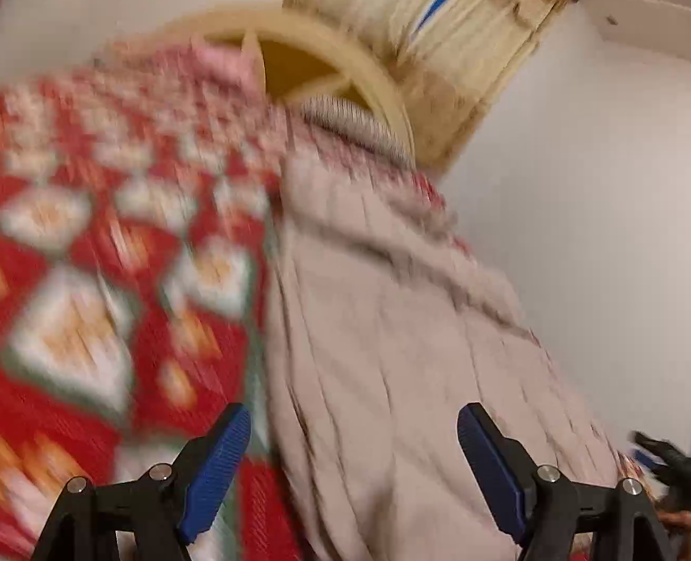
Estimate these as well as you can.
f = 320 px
- Need the farther of point (311,510) and point (395,463) from the camera. Reply in plain English.
- In terms of distance to the camera, between point (311,510) and point (395,463) the larger belongs to point (395,463).
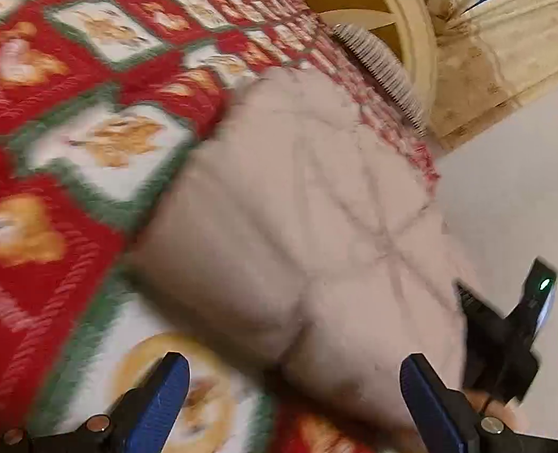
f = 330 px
- Need the farther of point (458,27) and point (518,113) from the camera. Reply in plain English.
- In terms of distance to the camera, between point (458,27) and point (518,113) the larger belongs to point (518,113).
